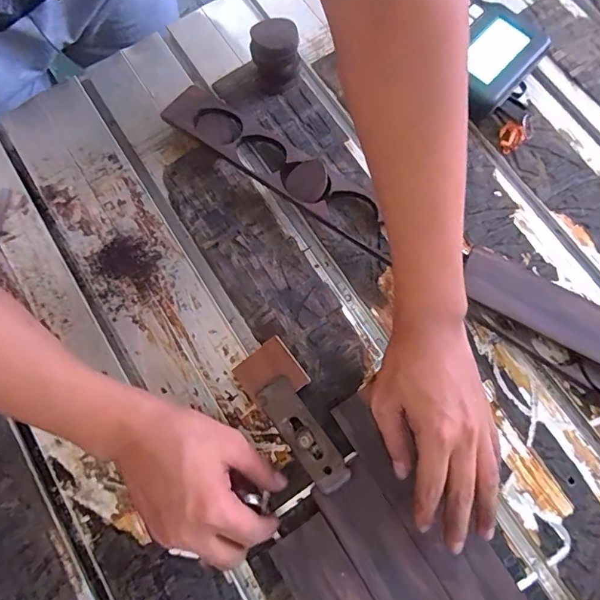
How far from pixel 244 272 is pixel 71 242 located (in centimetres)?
17.1

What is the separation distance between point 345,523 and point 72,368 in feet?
0.78

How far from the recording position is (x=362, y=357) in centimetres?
41.4

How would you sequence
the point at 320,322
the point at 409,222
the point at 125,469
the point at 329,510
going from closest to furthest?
the point at 409,222 → the point at 125,469 → the point at 329,510 → the point at 320,322

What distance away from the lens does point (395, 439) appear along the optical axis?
354 millimetres

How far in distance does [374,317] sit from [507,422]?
5.61 inches

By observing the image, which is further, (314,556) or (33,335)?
(314,556)

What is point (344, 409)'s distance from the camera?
39.4 cm

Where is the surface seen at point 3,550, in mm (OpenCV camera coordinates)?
(-237, 200, 395)

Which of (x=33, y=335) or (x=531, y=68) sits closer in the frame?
(x=33, y=335)

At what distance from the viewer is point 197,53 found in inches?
19.24

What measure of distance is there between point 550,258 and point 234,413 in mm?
322

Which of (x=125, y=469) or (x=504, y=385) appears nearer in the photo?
(x=125, y=469)

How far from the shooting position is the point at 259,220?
442 millimetres

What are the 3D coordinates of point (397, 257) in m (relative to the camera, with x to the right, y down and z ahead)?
(0.071, -0.031, 0.330)

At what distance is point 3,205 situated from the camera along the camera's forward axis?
45.8 centimetres

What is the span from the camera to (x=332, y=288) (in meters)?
0.43

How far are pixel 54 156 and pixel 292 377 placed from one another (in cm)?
32.9

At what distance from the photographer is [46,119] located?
0.48 m

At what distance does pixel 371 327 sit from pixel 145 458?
0.714 feet

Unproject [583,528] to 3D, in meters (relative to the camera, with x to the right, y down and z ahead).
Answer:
(0.228, 0.183, 0.379)

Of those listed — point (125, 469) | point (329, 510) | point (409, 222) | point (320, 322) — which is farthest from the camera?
point (320, 322)

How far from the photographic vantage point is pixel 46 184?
0.46 metres
